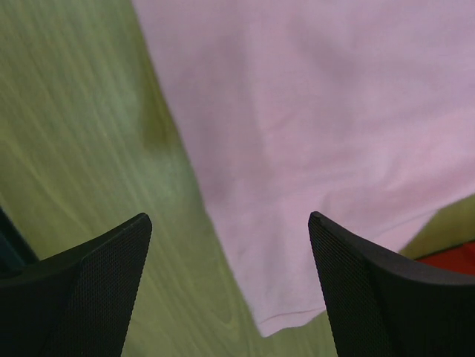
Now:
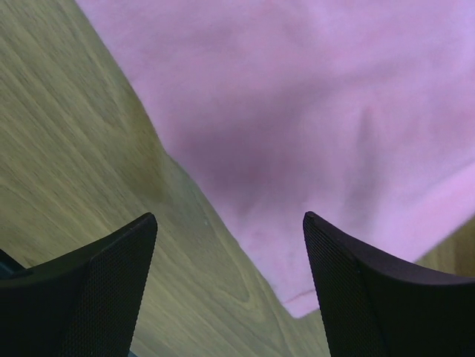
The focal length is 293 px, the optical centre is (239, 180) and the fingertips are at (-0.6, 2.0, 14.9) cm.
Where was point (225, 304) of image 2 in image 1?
[211, 325]
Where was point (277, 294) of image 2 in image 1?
[254, 316]
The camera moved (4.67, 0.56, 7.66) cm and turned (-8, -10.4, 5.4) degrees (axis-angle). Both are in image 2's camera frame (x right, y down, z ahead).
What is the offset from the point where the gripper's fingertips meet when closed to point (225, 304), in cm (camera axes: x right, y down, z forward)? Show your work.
Match in image 1: (211, 325)
Lens distortion: small
With the camera's turn undone = (211, 325) rotated by (8, 10.4, -5.4) degrees = (276, 277)
Disparity in x = 276 - 225 = 51 px
Pixels from centre = 276 - 239 = 37 px
Depth = (focal length · move right - pixels from centre · move ahead) / disparity = (293 · 4.67 - 37 · 7.66) / 51 = (1368.31 - 283.42) / 51 = 1084.89 / 51 = 21.3 cm
Right of the camera ≈ -1.1 cm
Down from the camera ≈ 9.2 cm
Offset = (right, down, depth) - fingertips = (-1.1, 9.2, 21.3) - (-0.6, 2.0, 14.9) = (-0.5, 7.2, 6.4) cm
Is that point where the fingertips would close? no
